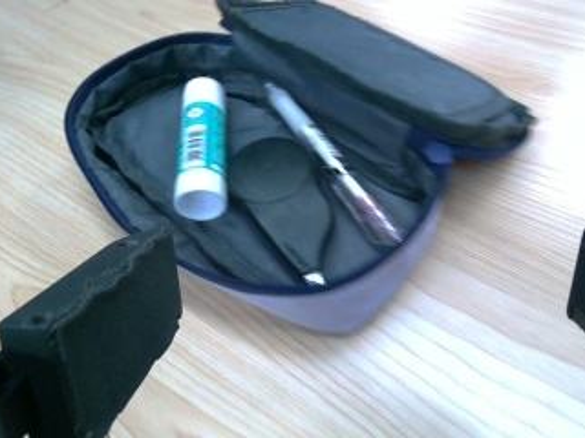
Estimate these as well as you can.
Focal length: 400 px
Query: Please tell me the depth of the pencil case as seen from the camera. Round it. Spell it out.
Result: twenty centimetres
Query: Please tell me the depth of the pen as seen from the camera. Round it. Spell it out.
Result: twenty centimetres
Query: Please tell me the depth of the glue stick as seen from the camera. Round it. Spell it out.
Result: twenty centimetres
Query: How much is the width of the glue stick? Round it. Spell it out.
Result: two centimetres
